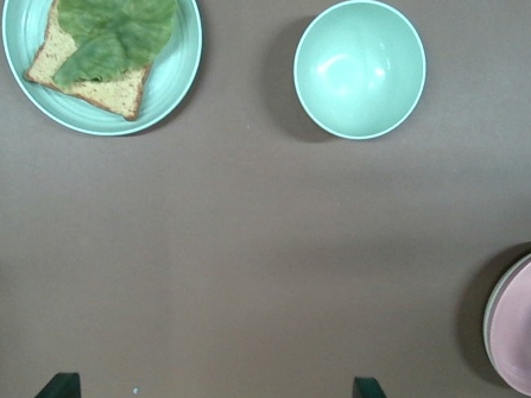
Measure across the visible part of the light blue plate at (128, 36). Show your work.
True size ≈ 19.6 cm
Opposite edges: (2, 36), (201, 36)
Apparent size = 201 - 2 = 199 px
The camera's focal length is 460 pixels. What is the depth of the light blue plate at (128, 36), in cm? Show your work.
Distance from the camera = focal length × true size / apparent size = 460 × 19.6 / 199 = 45.3 cm
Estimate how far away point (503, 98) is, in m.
0.523
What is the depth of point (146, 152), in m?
0.505
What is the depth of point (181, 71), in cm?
48.0
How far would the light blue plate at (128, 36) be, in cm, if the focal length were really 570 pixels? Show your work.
Distance from the camera = focal length × true size / apparent size = 570 × 19.6 / 199 = 56.1 cm
